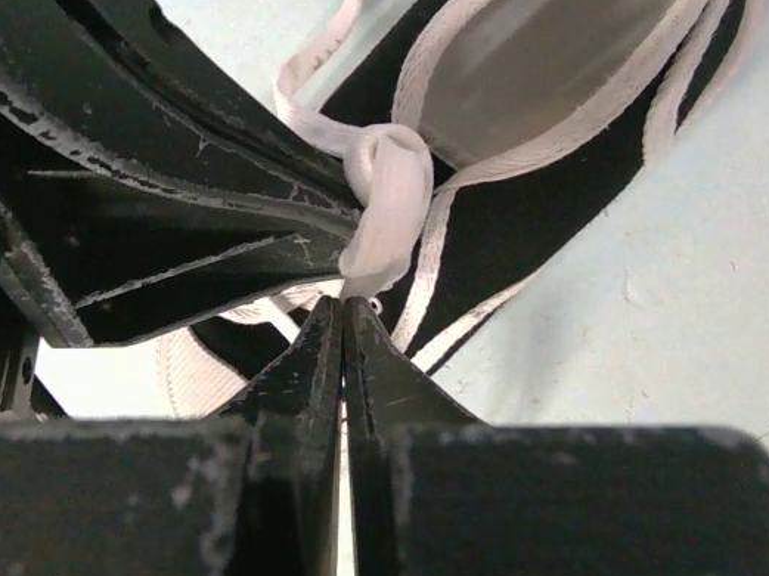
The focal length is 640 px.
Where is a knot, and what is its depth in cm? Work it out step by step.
Location: (388, 167)
Endpoints: (382, 290), (391, 124)
Size in the image = √((391 − 382)² + (290 − 124)²) = 166 px
Real size ≈ 3.9 cm
Depth = focal length × real size / size in the image = 640 × 3.9 / 166 = 15.0 cm
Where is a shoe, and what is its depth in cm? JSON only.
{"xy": [533, 86], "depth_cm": 15.4}
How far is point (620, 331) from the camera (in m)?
0.22
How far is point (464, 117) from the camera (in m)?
0.16
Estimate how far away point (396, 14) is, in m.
0.22
